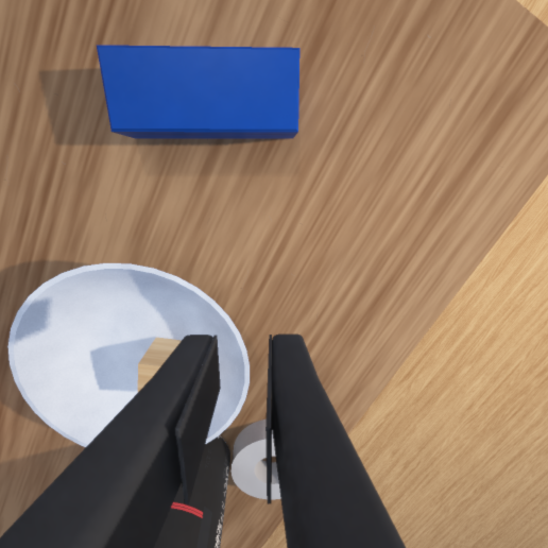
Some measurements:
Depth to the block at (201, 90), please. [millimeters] 135
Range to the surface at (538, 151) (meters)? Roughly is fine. 0.18
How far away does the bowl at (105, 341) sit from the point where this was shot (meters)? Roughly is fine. 0.21
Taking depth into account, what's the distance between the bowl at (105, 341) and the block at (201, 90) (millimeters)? 177
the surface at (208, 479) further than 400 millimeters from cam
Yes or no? no
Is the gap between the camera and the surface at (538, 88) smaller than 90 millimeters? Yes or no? no
